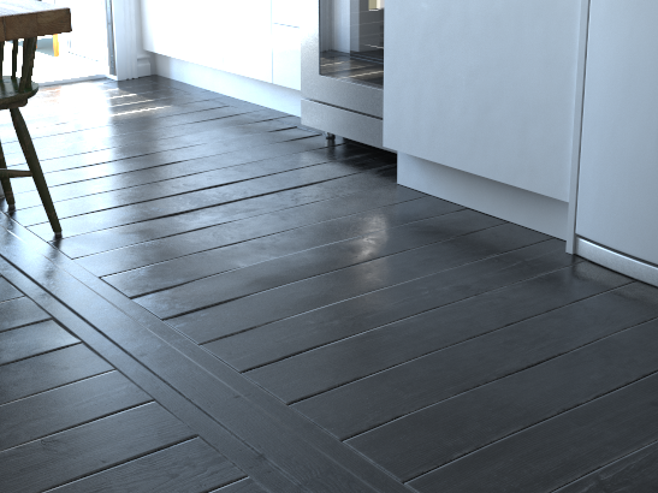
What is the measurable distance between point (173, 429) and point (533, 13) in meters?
1.55

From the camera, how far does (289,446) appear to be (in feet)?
6.60

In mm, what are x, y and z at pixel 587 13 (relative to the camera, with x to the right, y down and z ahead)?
(664, -601, 2756)

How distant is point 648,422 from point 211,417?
848 mm

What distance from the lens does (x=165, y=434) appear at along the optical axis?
2.06 m

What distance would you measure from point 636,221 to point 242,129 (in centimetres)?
202

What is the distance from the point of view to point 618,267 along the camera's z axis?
2848 mm

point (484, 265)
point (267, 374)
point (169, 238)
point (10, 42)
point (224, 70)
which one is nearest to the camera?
point (267, 374)

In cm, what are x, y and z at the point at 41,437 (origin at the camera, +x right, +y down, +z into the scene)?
(-56, 37, 204)

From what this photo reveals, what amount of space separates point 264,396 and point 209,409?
12 cm

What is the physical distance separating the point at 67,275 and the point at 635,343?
1.44m

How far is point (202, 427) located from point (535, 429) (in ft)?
2.10

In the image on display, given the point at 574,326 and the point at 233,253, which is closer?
the point at 574,326

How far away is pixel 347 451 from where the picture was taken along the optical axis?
2005 millimetres

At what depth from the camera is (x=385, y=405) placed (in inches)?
85.5

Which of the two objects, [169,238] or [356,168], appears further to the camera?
[356,168]

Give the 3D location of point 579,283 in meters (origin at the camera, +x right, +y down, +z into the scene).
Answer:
(0.64, 0.09, 2.79)

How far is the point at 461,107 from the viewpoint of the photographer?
3.20 m

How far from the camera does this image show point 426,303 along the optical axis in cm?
266

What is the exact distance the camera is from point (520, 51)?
2.97 meters

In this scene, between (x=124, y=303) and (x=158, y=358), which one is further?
(x=124, y=303)

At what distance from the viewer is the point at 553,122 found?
9.62ft

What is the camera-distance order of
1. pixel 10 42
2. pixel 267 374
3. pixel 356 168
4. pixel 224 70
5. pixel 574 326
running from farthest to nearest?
pixel 10 42, pixel 224 70, pixel 356 168, pixel 574 326, pixel 267 374
